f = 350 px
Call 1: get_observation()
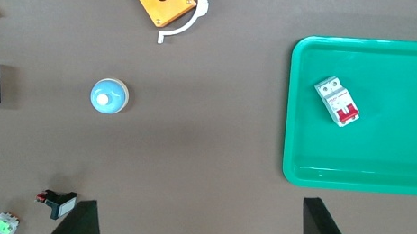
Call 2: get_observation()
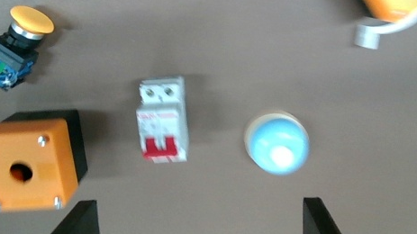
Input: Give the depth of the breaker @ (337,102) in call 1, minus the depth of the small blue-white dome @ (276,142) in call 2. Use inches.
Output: 8.3 inches
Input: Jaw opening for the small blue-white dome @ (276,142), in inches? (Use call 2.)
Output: ~2.7 inches
